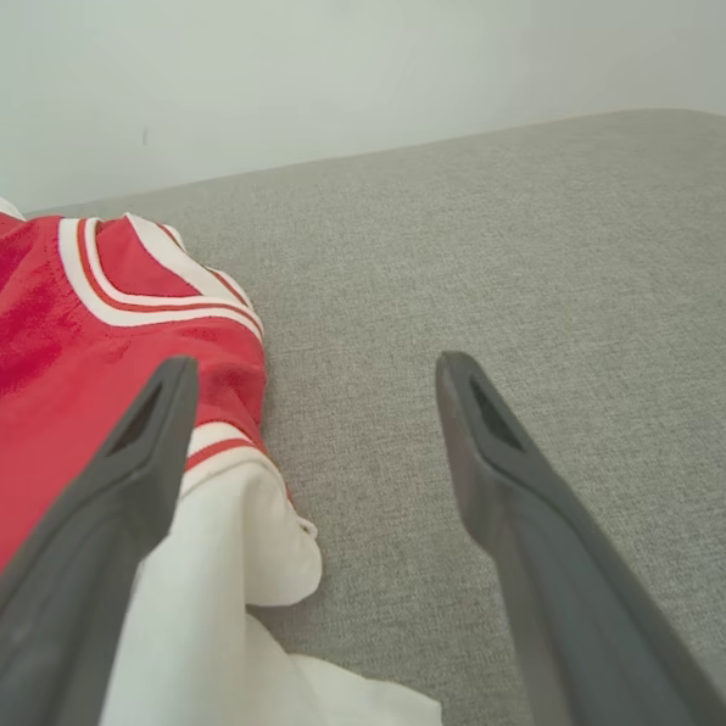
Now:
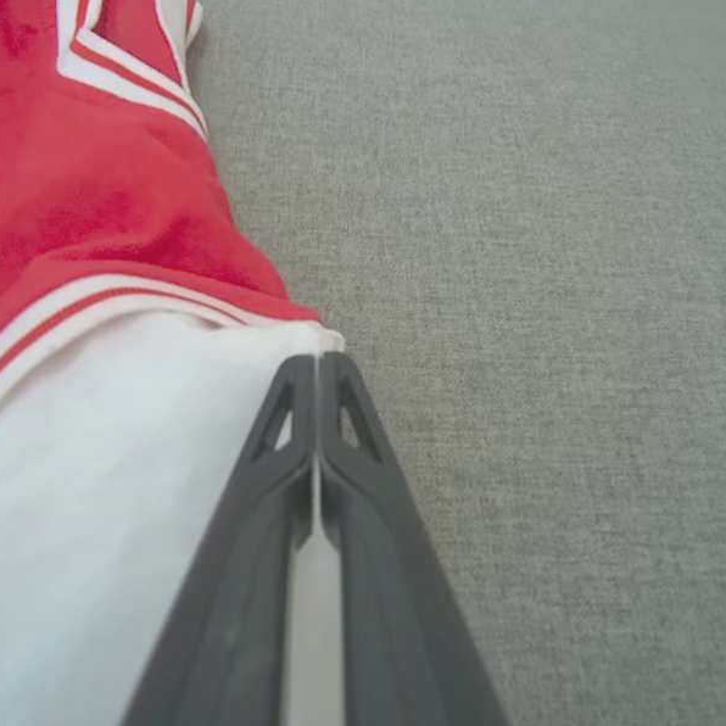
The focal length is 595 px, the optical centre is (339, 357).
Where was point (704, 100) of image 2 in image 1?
[617, 186]
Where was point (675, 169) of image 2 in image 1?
[607, 228]
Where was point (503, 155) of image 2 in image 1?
[493, 241]
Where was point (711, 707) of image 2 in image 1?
[702, 488]
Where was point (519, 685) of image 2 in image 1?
[582, 497]
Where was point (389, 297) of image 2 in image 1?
[445, 326]
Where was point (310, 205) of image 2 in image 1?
[380, 289]
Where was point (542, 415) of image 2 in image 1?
[557, 367]
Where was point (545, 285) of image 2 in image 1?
[539, 303]
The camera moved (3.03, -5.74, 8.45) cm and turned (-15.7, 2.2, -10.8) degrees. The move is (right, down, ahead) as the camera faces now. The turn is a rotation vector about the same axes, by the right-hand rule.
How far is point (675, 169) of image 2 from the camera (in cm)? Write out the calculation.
Match in image 1: (607, 228)
Lens distortion: small
With the camera's turn undone = (607, 228) rotated by (15.7, -2.2, 10.8) degrees = (640, 104)
Parallax in y = 104 - 169 = -65 px
Pixels from centre = 104 - 357 = -253 px
Depth = (focal length * move down - pixels from centre * move ahead) / parallax = (595 * (-5.74) - (-253) * 8.45) / (-65) = (-3415.3 - (-2137.85)) / (-65) = -1277.45 / (-65) = 19.7 cm
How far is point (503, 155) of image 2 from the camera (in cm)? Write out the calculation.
Match in image 1: (493, 241)
Lens distortion: small
With the camera's turn undone = (493, 241) rotated by (15.7, -2.2, 10.8) degrees = (518, 94)
Parallax in y = 94 - 155 = -61 px
Pixels from centre = 94 - 357 = -263 px
Depth = (focal length * move down - pixels from centre * move ahead) / parallax = (595 * (-5.74) - (-263) * 8.45) / (-61) = (-3415.3 - (-2222.35)) / (-61) = -1192.95 / (-61) = 19.6 cm
